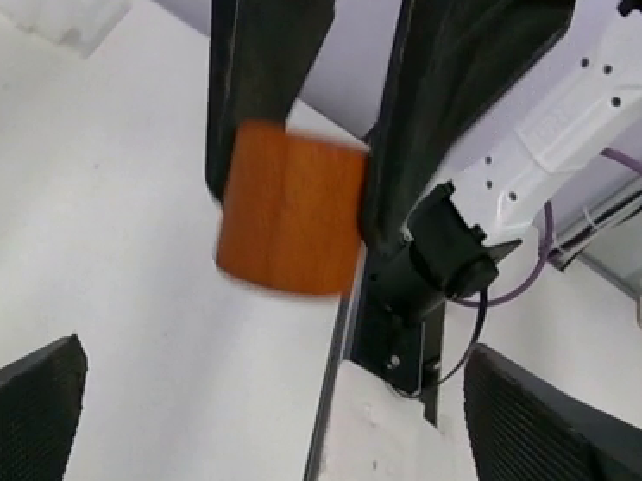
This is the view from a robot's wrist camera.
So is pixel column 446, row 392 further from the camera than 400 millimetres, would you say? yep
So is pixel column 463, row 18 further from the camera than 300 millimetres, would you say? nope
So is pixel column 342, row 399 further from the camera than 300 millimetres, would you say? yep
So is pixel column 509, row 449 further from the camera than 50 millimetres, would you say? yep
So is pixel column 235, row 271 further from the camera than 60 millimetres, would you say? yep
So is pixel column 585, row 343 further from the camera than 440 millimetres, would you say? yep
